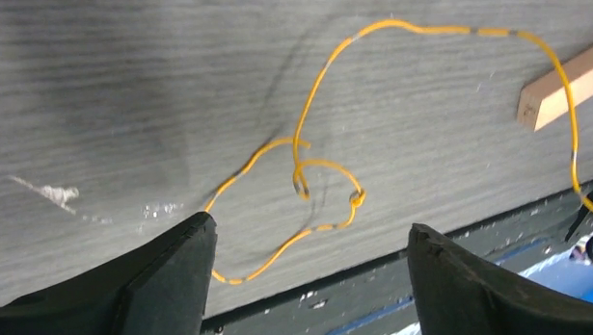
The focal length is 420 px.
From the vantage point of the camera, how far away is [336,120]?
0.585 ft

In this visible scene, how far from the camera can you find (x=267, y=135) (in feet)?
0.55

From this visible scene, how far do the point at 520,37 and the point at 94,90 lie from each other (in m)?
0.19

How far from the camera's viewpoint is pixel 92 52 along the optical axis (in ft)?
0.39

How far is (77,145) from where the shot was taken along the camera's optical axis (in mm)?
134

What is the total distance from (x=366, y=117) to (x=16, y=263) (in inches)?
5.72

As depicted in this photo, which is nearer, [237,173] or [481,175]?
[237,173]

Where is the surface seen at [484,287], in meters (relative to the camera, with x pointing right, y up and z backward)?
(0.038, -0.024, -0.081)

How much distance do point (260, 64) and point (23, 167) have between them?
8.1 cm

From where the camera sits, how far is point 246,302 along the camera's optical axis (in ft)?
0.75

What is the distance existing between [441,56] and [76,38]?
14.3cm

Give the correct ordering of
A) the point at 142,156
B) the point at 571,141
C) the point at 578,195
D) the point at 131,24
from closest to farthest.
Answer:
the point at 131,24 < the point at 142,156 < the point at 571,141 < the point at 578,195

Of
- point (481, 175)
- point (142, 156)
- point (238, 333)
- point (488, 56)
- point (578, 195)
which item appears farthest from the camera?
point (578, 195)

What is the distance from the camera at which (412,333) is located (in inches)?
14.89

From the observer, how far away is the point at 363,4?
0.15 metres

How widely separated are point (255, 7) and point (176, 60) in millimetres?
30

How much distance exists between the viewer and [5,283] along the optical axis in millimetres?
151

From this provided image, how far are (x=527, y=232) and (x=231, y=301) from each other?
0.29 metres

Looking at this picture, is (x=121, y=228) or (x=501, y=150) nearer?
(x=121, y=228)

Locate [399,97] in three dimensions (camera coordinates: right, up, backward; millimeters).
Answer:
(47, 32, -188)

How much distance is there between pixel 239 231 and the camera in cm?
19.2

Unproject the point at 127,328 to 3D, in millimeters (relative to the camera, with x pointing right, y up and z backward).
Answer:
(-33, -32, -83)

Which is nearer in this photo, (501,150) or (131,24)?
(131,24)
